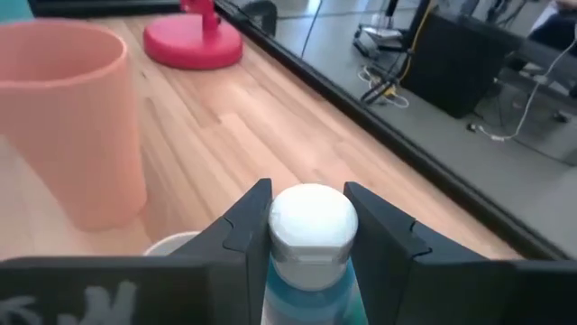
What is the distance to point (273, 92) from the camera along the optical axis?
408 millimetres

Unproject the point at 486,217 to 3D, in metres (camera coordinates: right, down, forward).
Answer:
(0.200, 0.053, 0.290)

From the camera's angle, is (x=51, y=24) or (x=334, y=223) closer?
(x=334, y=223)

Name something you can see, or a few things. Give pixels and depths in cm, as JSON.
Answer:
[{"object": "blue paint bottle", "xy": [310, 239], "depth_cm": 8.1}]

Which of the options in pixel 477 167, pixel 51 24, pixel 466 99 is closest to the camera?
pixel 51 24

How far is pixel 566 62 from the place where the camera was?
1.781 metres

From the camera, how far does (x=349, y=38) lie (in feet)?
9.575

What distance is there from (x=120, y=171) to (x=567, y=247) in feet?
6.375

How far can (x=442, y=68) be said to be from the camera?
2074 mm

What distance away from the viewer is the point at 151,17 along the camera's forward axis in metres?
0.522

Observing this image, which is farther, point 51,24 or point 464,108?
point 464,108

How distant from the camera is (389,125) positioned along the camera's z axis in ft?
1.204

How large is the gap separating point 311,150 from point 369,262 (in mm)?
254

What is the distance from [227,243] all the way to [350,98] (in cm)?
36.6

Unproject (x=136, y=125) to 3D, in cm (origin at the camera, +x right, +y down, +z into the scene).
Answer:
(-10.2, -2.6, 19.8)

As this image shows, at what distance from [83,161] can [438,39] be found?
7.717 ft

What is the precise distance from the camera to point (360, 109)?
15.03 inches

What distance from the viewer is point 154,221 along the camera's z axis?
23.7 centimetres
